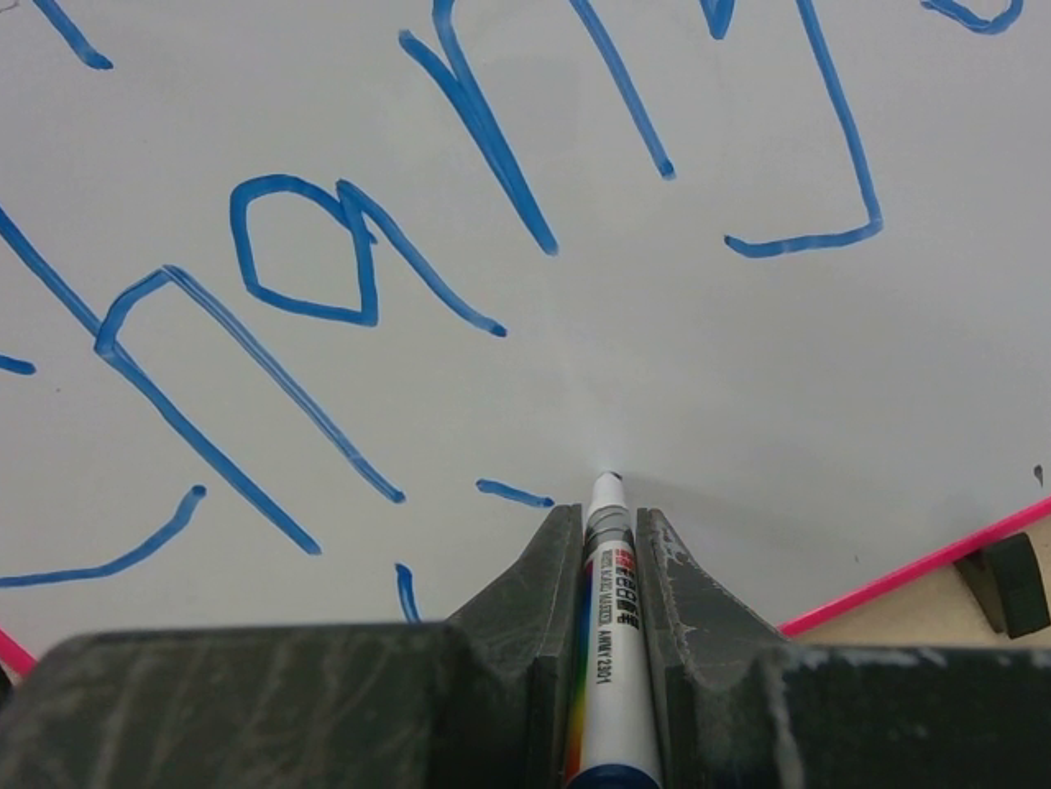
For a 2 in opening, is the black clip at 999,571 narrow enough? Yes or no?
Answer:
Yes.
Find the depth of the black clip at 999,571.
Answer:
About 8.0 in.
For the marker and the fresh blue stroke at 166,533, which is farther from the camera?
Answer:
The fresh blue stroke.
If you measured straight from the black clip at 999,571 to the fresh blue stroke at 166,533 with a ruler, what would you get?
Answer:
About 8.9 in.
